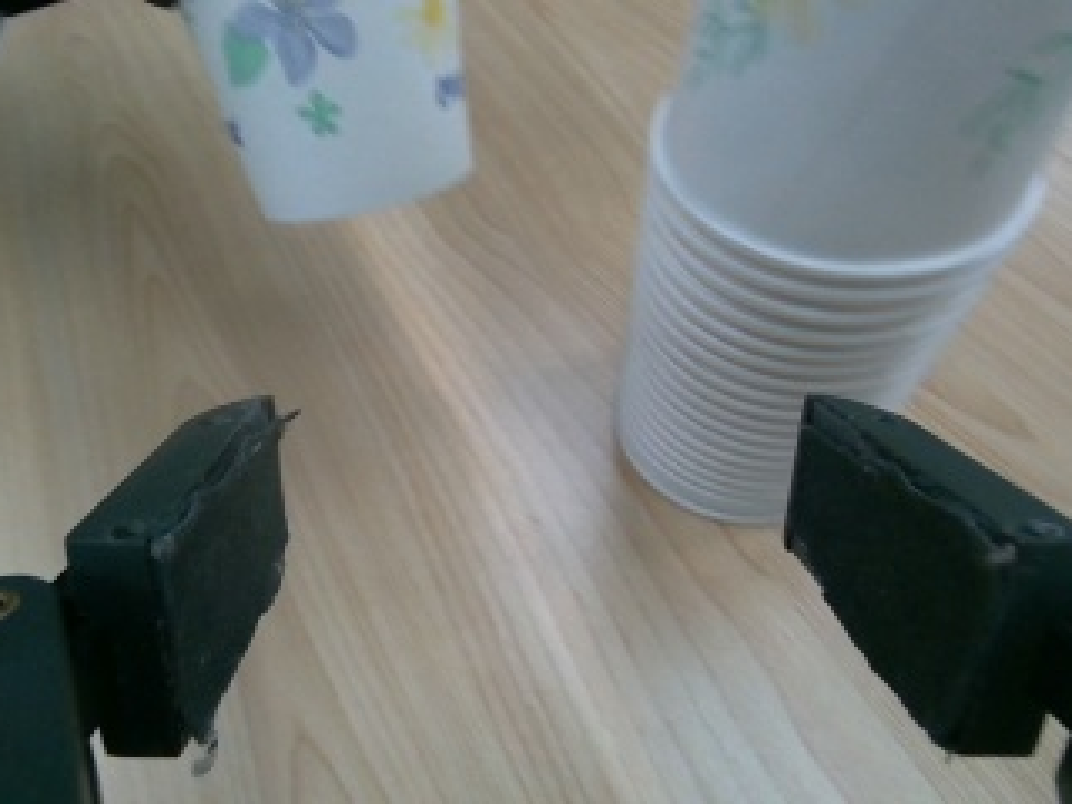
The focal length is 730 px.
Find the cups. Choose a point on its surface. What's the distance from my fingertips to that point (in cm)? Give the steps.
Where the fingertips would meet: pixel (535, 444), depth: about 11.2 cm
Cups: pixel (842, 252), depth: about 12.6 cm
Forward = object depth - fingertip depth = 12.6 - 11.2 = 1.4 cm
Right of the fingertips: about 5.4 cm
Down from the fingertips: about -3.2 cm
Distance = sqrt(forward^2 + right^2 + down^2) = sqrt(1.4^2 + 5.4^2 + (-3.2)^2) = 6.4 cm
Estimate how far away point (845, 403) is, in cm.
9.1
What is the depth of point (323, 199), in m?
0.161
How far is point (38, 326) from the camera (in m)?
0.275
